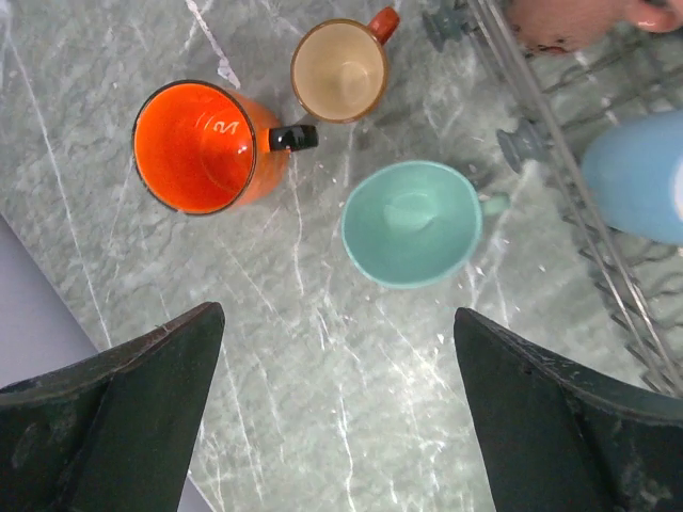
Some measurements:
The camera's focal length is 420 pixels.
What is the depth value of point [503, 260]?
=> It's 338 millimetres away.
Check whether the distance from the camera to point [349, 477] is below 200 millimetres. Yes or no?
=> no
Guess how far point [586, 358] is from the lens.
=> Estimated at 343 millimetres.
